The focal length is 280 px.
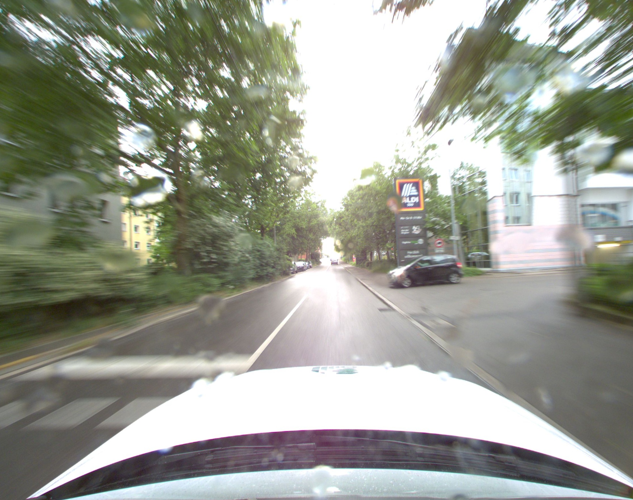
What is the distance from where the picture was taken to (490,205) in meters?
20.1

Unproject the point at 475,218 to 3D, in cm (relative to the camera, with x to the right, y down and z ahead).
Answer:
(1334, -261, 2273)

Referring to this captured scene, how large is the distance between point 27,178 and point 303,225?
5368cm

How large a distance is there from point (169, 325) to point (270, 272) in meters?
12.7

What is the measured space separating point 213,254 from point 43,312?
6.93 metres

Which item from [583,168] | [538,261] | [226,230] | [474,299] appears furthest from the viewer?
[538,261]

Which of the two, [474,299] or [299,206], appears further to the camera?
[299,206]

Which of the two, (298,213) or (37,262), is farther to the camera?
(298,213)

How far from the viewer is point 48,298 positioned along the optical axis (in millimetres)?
5363

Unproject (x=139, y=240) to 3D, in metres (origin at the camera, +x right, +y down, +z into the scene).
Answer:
(-29.70, -1.45, 48.28)

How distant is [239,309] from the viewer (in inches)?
362

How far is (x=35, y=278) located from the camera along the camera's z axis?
5260 millimetres

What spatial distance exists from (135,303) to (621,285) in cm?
1194

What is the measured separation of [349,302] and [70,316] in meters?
7.78

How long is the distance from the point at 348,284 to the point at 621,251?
12857mm

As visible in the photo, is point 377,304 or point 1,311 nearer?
point 1,311

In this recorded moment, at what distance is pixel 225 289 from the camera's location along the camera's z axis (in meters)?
13.4

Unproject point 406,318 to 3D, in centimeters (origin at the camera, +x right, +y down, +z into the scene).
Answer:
(237, 178, 713)

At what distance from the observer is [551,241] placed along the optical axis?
19813 millimetres

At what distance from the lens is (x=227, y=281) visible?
13786 mm

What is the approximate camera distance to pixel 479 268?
2135 centimetres

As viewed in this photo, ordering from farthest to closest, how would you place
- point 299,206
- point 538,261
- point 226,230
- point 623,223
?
point 299,206 > point 623,223 > point 538,261 > point 226,230

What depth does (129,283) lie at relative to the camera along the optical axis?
726cm
